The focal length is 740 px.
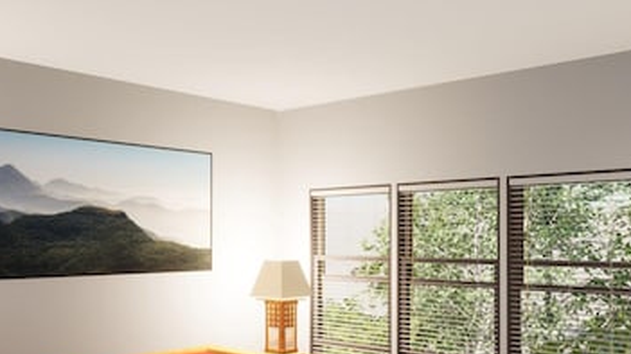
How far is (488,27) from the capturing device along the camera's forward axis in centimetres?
397

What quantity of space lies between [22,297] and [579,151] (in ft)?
11.7

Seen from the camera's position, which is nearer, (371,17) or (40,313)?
(371,17)

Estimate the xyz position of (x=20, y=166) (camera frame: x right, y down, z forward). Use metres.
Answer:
(-1.83, -0.06, 4.64)

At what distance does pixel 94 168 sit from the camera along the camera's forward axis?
5.01m

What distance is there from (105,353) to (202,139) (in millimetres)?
1751

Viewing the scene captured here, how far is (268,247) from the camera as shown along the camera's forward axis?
20.3ft

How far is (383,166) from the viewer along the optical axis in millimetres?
5601

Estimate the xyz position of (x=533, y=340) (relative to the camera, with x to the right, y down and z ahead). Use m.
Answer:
(1.41, 1.06, 4.70)

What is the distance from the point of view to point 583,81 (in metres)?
4.58

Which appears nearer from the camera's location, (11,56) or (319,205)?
(11,56)

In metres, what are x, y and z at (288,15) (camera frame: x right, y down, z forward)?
(-0.13, -0.81, 3.79)

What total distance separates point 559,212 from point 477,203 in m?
0.63

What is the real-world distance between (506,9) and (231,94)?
100 inches

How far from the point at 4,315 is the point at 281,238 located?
7.85 feet

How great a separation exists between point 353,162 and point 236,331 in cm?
164

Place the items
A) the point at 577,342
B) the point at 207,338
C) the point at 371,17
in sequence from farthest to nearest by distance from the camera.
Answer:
1. the point at 207,338
2. the point at 577,342
3. the point at 371,17

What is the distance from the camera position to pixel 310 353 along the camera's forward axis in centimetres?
597

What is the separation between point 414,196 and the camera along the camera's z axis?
17.9 feet

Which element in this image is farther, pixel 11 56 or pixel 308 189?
pixel 308 189

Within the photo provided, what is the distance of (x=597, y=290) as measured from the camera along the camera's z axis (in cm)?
444

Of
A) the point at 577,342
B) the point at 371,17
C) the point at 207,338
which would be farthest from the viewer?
the point at 207,338

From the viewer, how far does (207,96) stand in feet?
18.8
